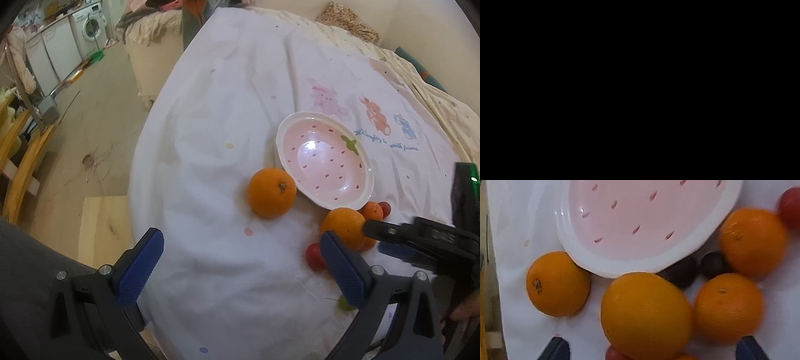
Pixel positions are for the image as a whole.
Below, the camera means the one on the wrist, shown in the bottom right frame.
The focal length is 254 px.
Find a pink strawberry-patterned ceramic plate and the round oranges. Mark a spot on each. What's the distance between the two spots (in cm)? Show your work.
Pink strawberry-patterned ceramic plate: pixel (650, 180), depth: about 22.1 cm
Round oranges: pixel (645, 318), depth: about 13.7 cm
Difference across the image: about 10.9 cm
Depth difference = 22.1 - 13.7 = 8.4 cm
Straight-line distance = sqrt(difference across the image^2 + depth difference^2) = sqrt(10.9^2 + 8.4^2) = 13.8 cm
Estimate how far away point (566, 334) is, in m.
0.23
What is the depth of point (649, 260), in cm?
18.0
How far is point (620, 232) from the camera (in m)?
0.23
